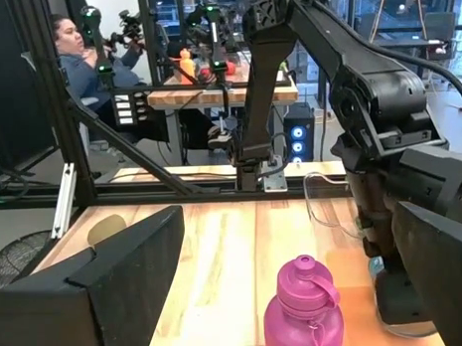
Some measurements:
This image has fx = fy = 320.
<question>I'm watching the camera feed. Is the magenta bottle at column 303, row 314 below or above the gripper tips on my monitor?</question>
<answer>Below.</answer>
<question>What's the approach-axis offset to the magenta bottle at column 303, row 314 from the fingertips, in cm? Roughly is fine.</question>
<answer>10 centimeters.</answer>
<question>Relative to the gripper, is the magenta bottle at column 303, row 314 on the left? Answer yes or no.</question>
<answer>No.</answer>
